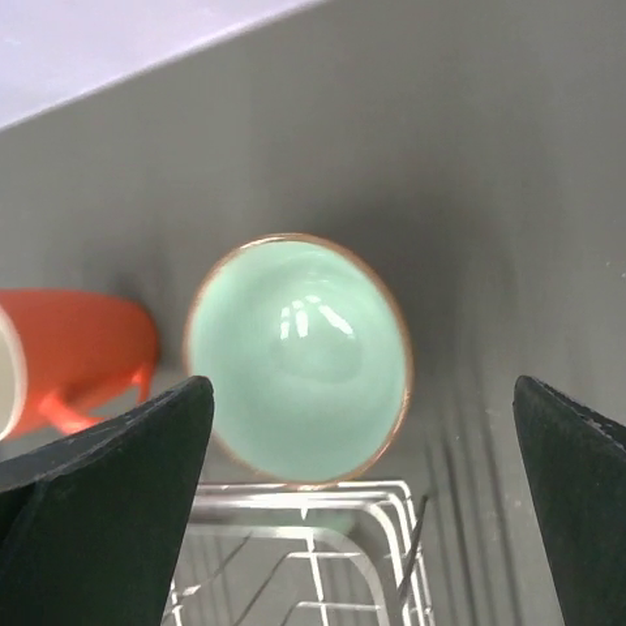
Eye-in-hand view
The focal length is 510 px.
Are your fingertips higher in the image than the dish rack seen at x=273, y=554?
yes

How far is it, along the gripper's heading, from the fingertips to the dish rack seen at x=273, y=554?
around 13 mm

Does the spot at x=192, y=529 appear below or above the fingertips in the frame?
below

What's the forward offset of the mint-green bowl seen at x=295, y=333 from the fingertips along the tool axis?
around 95 mm

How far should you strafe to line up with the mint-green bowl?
left 40 mm

